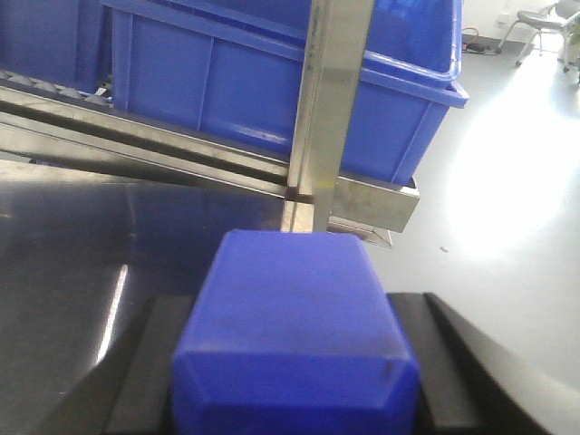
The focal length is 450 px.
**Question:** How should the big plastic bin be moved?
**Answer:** Lift it with both hands

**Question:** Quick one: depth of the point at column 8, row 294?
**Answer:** Around 40 cm.

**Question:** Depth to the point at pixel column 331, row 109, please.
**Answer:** Around 52 cm.

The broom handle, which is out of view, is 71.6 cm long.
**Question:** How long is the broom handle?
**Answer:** 71.6 cm

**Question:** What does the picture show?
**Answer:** A blurry blue object is close to the camera, with a metal frame, large blue plastic bins and a shiny grey floor behind it.

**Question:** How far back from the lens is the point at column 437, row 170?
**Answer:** Around 229 cm.

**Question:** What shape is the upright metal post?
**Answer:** Long, straight and narrow

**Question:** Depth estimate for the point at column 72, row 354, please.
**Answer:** Around 36 cm.

